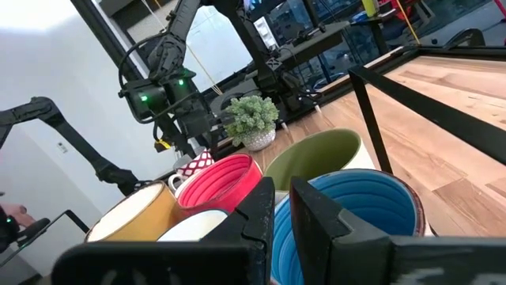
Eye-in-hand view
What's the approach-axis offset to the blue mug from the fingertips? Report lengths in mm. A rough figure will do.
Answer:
The blue mug is 36 millimetres ahead.
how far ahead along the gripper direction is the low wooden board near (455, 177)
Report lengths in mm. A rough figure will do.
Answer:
Looks like 170 millimetres.
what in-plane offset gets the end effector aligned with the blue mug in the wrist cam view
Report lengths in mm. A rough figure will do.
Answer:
56 millimetres to the right and 24 millimetres down to line up with the blue mug.
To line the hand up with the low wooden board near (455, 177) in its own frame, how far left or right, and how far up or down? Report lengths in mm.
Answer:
In the gripper's frame, pointing the fingers straight at the low wooden board near (455, 177) calls for a shift of 222 millimetres to the right and 87 millimetres down.
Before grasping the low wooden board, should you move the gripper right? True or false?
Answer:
True.
